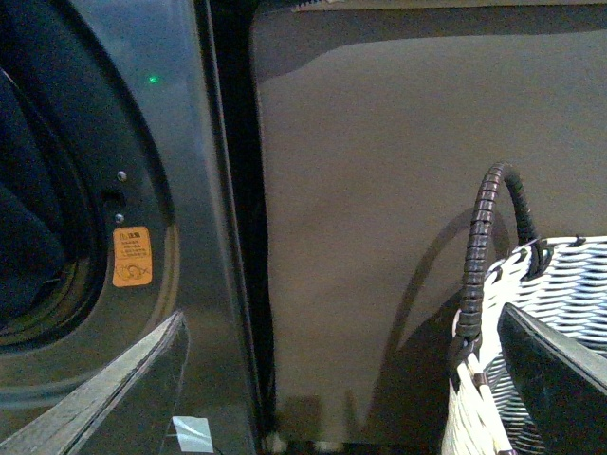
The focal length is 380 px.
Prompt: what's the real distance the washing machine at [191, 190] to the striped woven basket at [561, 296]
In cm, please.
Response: 35.0 centimeters

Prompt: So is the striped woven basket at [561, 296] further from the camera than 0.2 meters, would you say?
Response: Yes

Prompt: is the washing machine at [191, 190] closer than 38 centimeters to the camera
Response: Yes

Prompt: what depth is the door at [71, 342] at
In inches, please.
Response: 15.5 inches

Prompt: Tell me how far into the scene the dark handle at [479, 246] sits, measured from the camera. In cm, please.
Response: 20.1 centimeters

